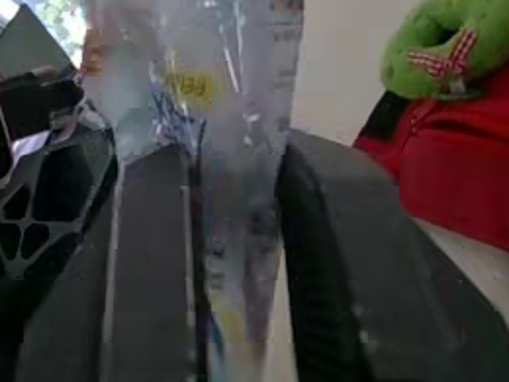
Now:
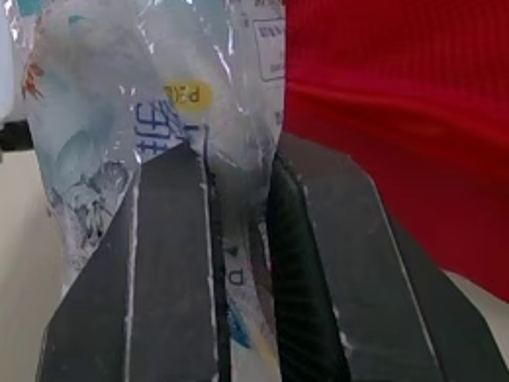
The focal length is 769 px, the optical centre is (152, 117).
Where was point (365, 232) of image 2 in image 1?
on the gripper
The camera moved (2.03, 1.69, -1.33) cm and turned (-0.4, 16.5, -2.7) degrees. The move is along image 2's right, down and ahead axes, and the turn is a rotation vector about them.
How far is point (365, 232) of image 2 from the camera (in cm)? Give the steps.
Same point in image 1: it moves with the camera, so can't triangulate
Depth ≈ 7.0 cm
